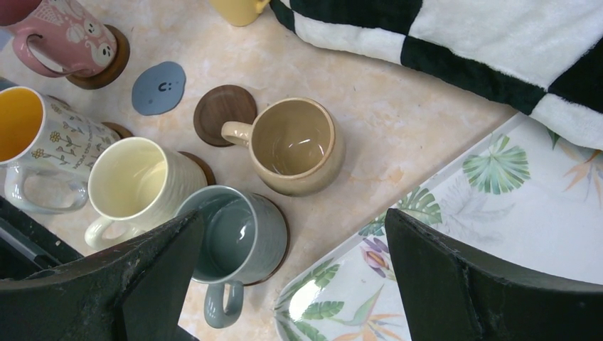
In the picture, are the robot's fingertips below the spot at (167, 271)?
No.

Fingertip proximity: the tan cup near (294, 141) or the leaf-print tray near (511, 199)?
Closer one's the tan cup.

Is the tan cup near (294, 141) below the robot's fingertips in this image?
No.

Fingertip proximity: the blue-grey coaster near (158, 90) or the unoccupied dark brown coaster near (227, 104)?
Closer one's the unoccupied dark brown coaster.

